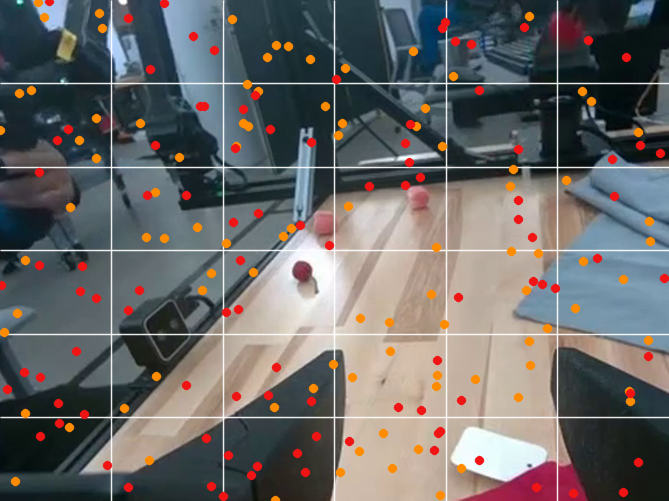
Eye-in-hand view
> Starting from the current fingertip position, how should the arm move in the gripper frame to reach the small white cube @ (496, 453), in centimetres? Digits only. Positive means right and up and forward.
(4.5, -14.2, 14.3)
